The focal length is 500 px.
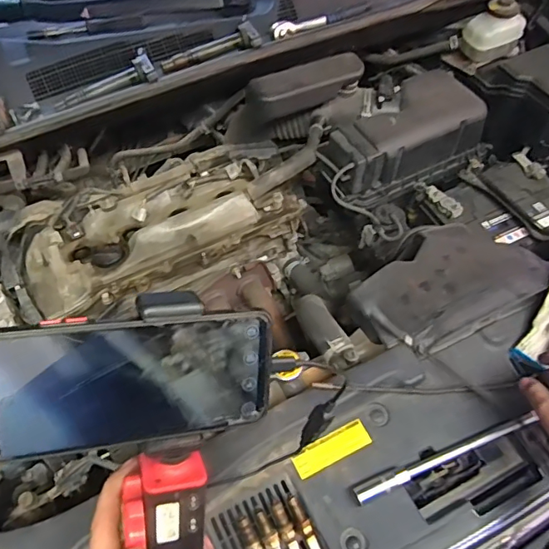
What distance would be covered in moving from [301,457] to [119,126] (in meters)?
1.012

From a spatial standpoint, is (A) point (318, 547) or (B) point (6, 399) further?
(A) point (318, 547)

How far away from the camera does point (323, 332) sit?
71.2 cm

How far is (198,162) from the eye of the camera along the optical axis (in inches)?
40.86

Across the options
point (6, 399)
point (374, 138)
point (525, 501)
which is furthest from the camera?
point (374, 138)

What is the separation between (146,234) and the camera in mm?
892

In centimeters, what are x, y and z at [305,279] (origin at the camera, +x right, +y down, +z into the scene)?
(6.3, 1.0, 103.2)

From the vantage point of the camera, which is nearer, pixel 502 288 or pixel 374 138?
pixel 502 288

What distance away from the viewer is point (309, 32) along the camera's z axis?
870 mm

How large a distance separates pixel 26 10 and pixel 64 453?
0.831m

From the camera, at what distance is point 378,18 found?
955mm

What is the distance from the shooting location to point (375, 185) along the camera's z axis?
1.025 metres

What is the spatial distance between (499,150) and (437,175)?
0.202 meters

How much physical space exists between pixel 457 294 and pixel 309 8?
23.59 inches

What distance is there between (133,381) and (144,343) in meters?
0.023

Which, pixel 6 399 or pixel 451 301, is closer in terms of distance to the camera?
pixel 6 399

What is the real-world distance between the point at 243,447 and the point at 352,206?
21.79 inches

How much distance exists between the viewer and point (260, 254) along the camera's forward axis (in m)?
1.006

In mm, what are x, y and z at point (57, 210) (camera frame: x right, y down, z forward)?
(-414, -123, 933)

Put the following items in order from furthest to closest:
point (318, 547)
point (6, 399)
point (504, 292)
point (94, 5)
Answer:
point (94, 5)
point (504, 292)
point (318, 547)
point (6, 399)

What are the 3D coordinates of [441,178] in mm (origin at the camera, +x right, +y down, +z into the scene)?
(352, -203, 1082)

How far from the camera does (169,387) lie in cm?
27.4

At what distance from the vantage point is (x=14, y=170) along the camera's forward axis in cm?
80.9
